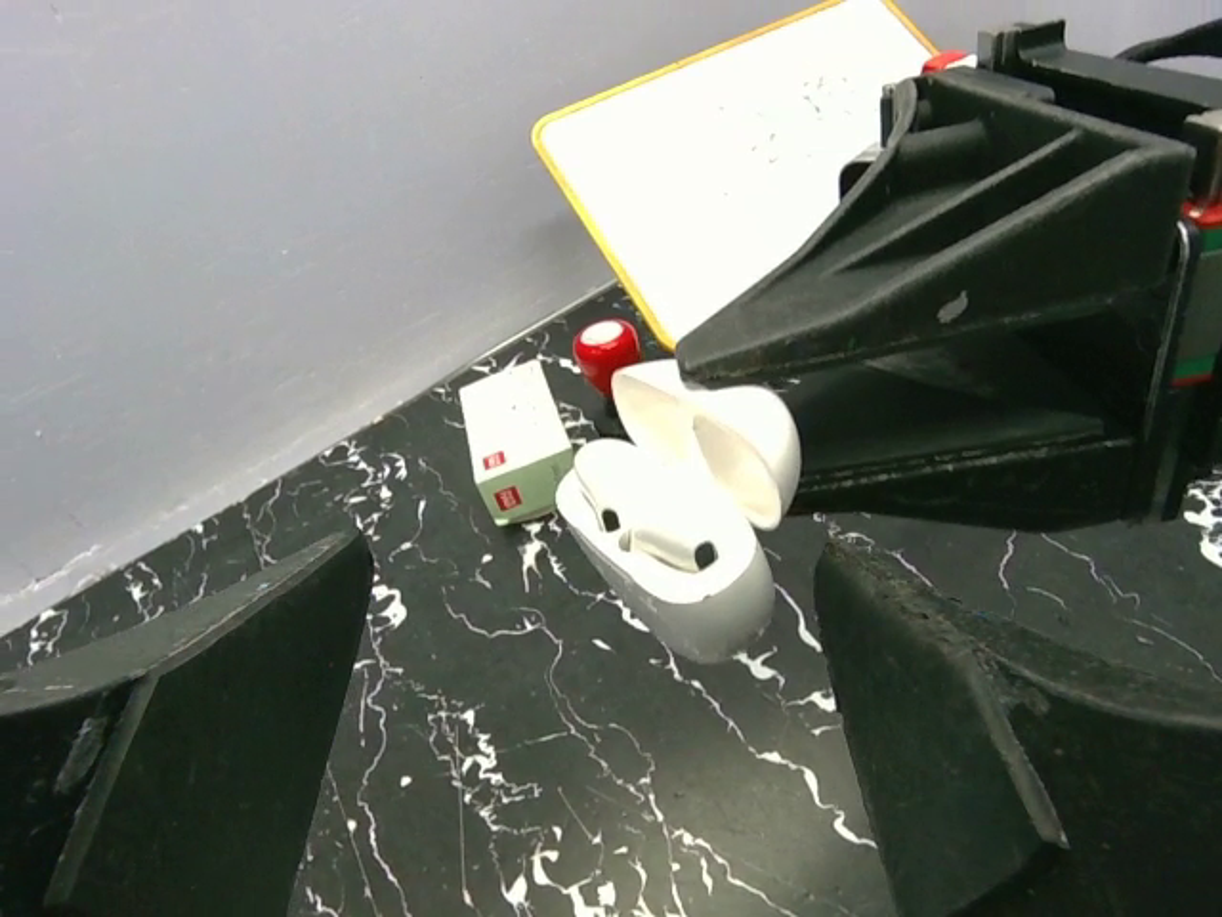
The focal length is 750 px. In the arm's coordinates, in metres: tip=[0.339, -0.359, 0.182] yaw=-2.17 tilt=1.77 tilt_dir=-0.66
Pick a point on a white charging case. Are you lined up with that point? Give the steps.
White charging case: pixel (663, 507)
Where the gripper would land if it went straight down: (588, 558)
Gap right in the image ~ 0.018 m
Gap up in the image ~ -0.009 m (measured parallel to the ground, though from here the point appears above the landing spot)
Image right, in the arm's axes = (cos(yaw), sin(yaw)) = (cos(-2.17), sin(-2.17)) = (-0.564, -0.826)
Image up, in the arm's axes = (-sin(yaw), cos(yaw)) = (0.826, -0.564)
Move = gap right * image right + gap up * image up = 0.018 * (-0.564, -0.826) + (-0.009) * (0.826, -0.564) = (-0.018, -0.010) m
Goal = tip + move = (0.339, -0.359) + (-0.018, -0.010) = (0.321, -0.369) m
Length of the move = sqrt((-0.018)**2 + (-0.010)**2) = 0.021 m
Lined up (within 0.02 m)? 0.021 >= 0.02, so no
